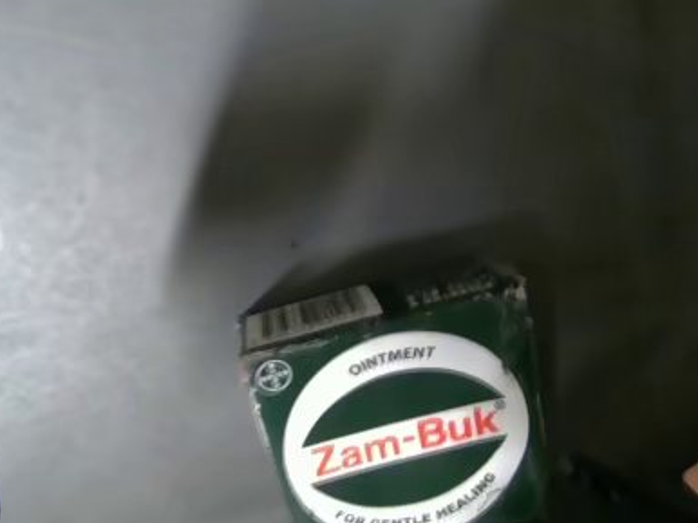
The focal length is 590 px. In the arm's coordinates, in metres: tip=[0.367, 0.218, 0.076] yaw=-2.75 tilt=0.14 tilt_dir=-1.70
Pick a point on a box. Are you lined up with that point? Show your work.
Box: at (393, 379)
Where the gripper would land: (251, 390)
Gap right in the picture ≈ 0.031 m
Gap up in the picture ≈ 0.001 m
Picture right, in the arm's axes = (cos(yaw), sin(yaw)) = (cos(-2.75), sin(-2.75)) = (-0.924, -0.382)
Picture up, in the arm's axes = (-sin(yaw), cos(yaw)) = (0.382, -0.924)
Move = gap right * picture right + gap up * picture up = 0.031 * (-0.924, -0.382) + 0.001 * (0.382, -0.924) = (-0.028, -0.013) m
New position = tip + move = (0.367, 0.218) + (-0.028, -0.013) = (0.339, 0.205) m
Length of the move = sqrt((-0.028)^2 + (-0.013)^2) = 0.031 m
Lined up (within 0.02 m)? 0.031 >= 0.02, so no
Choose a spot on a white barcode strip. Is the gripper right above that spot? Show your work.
White barcode strip: at (328, 310)
Where the gripper would land: (251, 390)
Gap right in the picture ≈ 0.017 m
Gap up in the picture ≈ 0.013 m
Picture right, in the arm's axes = (cos(yaw), sin(yaw)) = (cos(-2.75), sin(-2.75)) = (-0.924, -0.382)
Picture up, in the arm's axes = (-sin(yaw), cos(yaw)) = (0.382, -0.924)
Move = gap right * picture right + gap up * picture up = 0.017 * (-0.924, -0.382) + 0.013 * (0.382, -0.924) = (-0.011, -0.019) m
New position = tip + move = (0.367, 0.218) + (-0.011, -0.019) = (0.356, 0.199) m
Length of the move = sqrt((-0.011)^2 + (-0.019)^2) = 0.022 m
Lined up (within 0.02 m)? 0.022 >= 0.02, so no
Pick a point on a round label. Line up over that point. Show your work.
Round label: at (404, 440)
Where the gripper would land: (251, 390)
Gap right in the picture ≈ 0.034 m
Gap up in the picture ≈ -0.014 m
Picture right, in the arm's axes = (cos(yaw), sin(yaw)) = (cos(-2.75), sin(-2.75)) = (-0.924, -0.382)
Picture up, in the arm's axes = (-sin(yaw), cos(yaw)) = (0.382, -0.924)
Move = gap right * picture right + gap up * picture up = 0.034 * (-0.924, -0.382) + (-0.014) * (0.382, -0.924) = (-0.037, 0.000) m
New position = tip + move = (0.367, 0.218) + (-0.037, 0.000) = (0.330, 0.218) m
Length of the move = sqrt((-0.037)^2 + 0.000^2) = 0.037 m
Lined up to begin with (within 0.02 m)? 0.037 >= 0.02, so no
